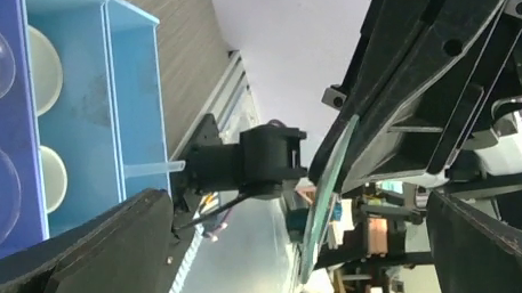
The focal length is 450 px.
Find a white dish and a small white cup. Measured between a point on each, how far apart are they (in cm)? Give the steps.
White dish: at (46, 63), depth: about 31.3 cm
Small white cup: at (53, 167), depth: about 30.3 cm
Offset across the image: about 7.3 cm
Depth offset = 31.3 - 30.3 = 1.0 cm
Total distance = sqrt(offset across the image^2 + depth offset^2) = sqrt(7.3^2 + 1.0^2) = 7.4 cm
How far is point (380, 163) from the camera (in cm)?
20.7
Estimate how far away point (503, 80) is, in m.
0.31
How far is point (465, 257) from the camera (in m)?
0.11
